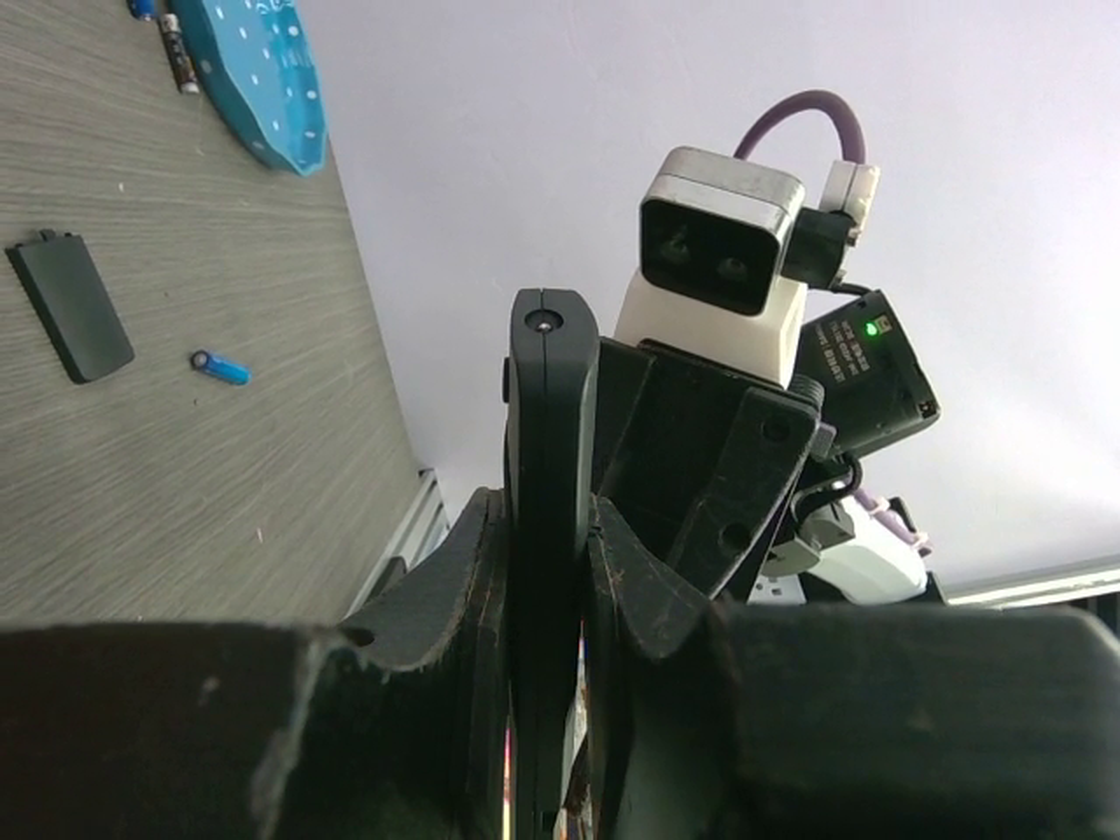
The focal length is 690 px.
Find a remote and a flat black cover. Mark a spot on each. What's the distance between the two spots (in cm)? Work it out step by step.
Remote: pixel (546, 403), depth ≈ 9.3 cm
Flat black cover: pixel (70, 307), depth ≈ 27.1 cm
Difference in the image plane ≈ 19.9 cm
Depth difference = 27.1 - 9.3 = 17.8 cm
Total distance = √(difference in the image plane² + depth difference²) = √(19.9² + 17.8²) = 26.7 cm
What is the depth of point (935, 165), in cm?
72.5
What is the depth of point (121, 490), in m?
0.287
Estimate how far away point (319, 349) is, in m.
0.541
